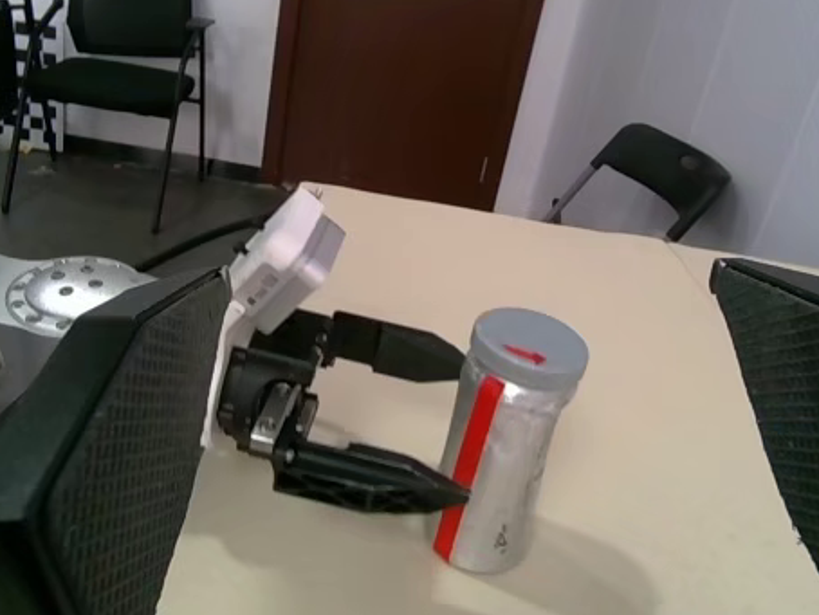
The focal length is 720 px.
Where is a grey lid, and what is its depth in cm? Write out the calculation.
Position in the image: (525, 347)
Endpoints: (473, 329), (586, 367)
Size in pixels = √((586 − 473)² + (367 − 329)²) = 119 px
True size ≈ 5.0 cm
Distance from the camera = focal length × true size / size in pixels = 720 × 5.0 / 119 = 30.3 cm
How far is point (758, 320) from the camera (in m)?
0.091
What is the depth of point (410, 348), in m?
0.350
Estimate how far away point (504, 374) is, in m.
0.294
